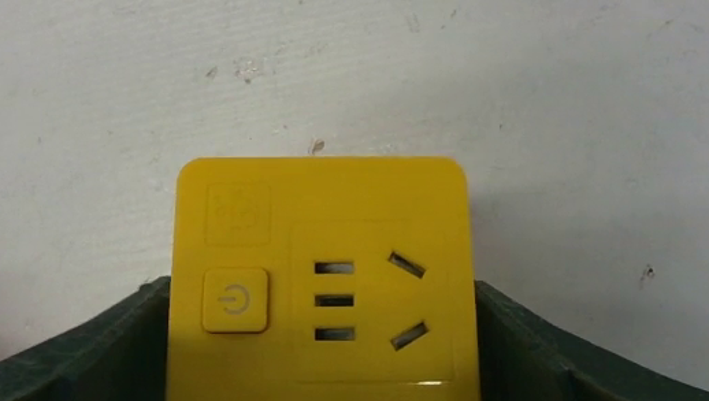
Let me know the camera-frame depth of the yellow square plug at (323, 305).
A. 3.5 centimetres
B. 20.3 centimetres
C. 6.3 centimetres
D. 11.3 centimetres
D
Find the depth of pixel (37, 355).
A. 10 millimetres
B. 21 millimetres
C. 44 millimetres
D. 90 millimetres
D
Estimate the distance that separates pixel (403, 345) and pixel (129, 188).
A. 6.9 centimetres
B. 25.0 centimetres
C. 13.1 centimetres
C
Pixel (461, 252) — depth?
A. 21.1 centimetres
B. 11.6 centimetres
B
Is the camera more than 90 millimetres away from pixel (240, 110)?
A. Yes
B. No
A
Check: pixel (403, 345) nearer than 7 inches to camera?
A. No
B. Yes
B
